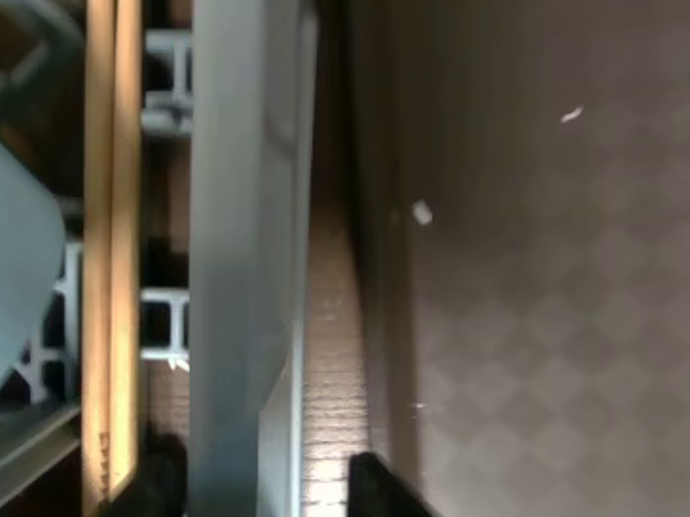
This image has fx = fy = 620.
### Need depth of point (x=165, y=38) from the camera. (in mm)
142 mm

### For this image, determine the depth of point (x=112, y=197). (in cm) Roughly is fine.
14 cm

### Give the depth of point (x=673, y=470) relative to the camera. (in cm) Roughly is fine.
18 cm

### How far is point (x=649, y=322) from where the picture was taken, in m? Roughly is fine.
0.18 m

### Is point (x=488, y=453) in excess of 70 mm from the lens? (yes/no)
Yes

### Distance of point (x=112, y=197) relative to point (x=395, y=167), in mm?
76 mm

